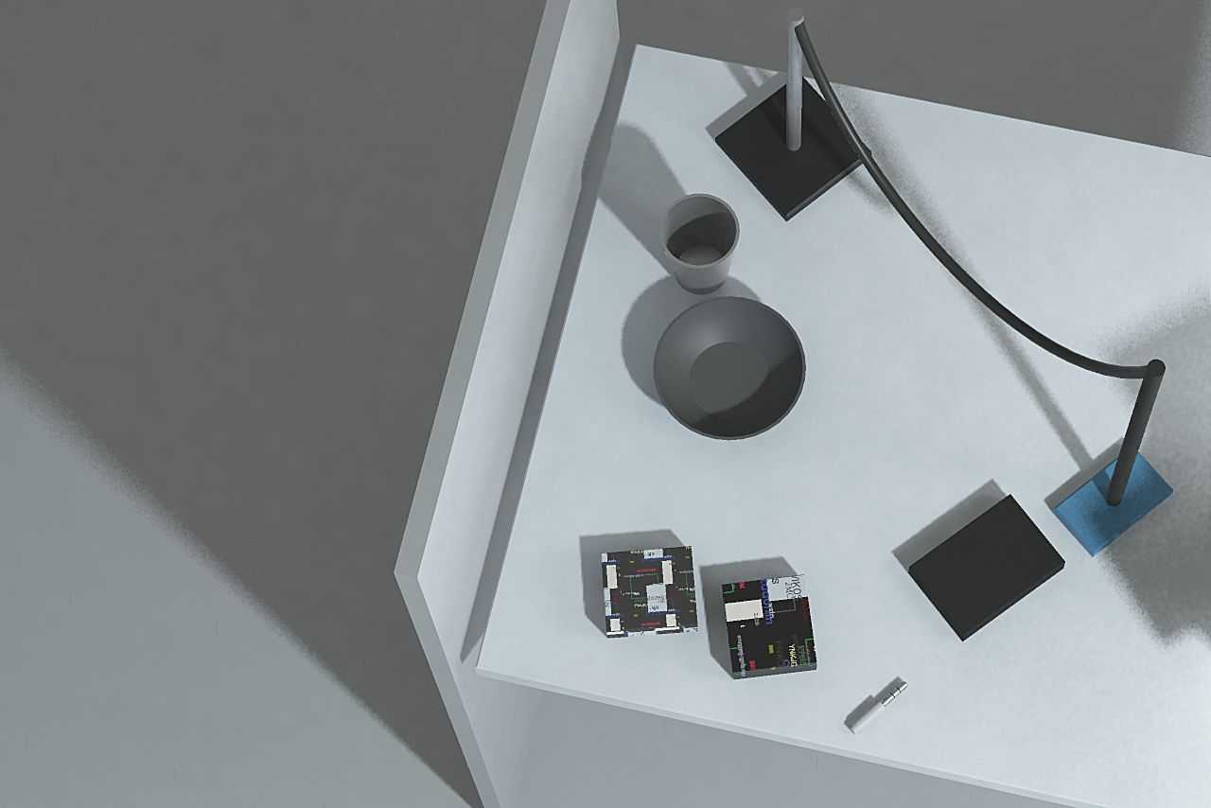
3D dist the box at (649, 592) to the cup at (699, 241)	0.35 metres.
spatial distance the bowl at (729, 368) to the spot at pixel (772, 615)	0.25 metres.
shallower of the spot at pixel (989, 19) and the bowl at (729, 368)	The bowl at (729, 368).
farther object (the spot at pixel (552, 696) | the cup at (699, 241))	The spot at pixel (552, 696).
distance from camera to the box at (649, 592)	3.00 metres.
